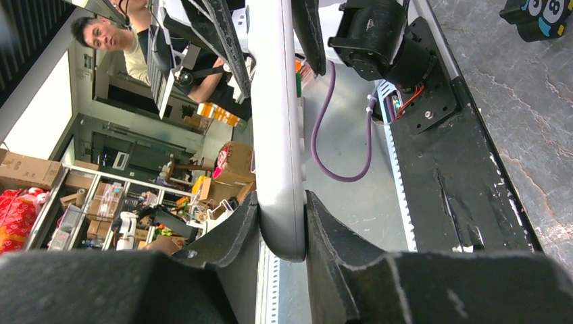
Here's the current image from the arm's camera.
Q1. Would you say the spot at pixel (539, 202) is behind the spot at pixel (14, 300), depth-wise, from the camera's view? Return a boolean.
A1. true

Q2. Which lies at a shorter distance from the camera: the spot at pixel (349, 234) or the spot at pixel (123, 92)?
A2. the spot at pixel (349, 234)

Q3. Is the spot at pixel (43, 135) further back in the scene than the spot at pixel (302, 244)? Return a boolean.
A3. true

Q4. Checking: how far is the spot at pixel (40, 41) from my camera right now in cm?
A4. ~368.3 cm

